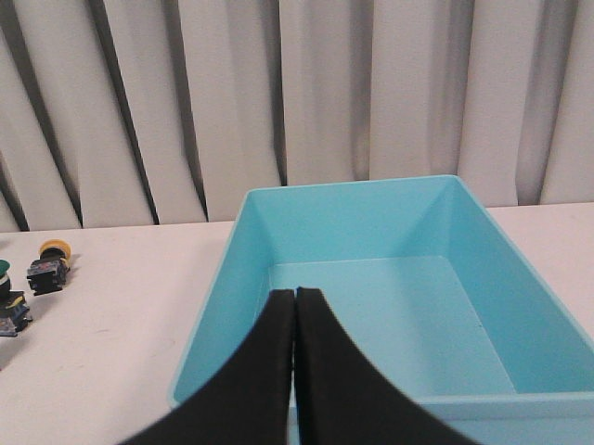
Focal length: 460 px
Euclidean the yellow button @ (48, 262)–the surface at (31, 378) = 180mm
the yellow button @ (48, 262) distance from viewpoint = 572mm
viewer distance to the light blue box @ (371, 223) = 542mm
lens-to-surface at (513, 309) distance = 359mm
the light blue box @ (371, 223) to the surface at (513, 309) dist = 209mm
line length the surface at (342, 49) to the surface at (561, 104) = 291mm
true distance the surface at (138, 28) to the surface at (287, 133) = 227mm
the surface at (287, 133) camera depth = 634mm
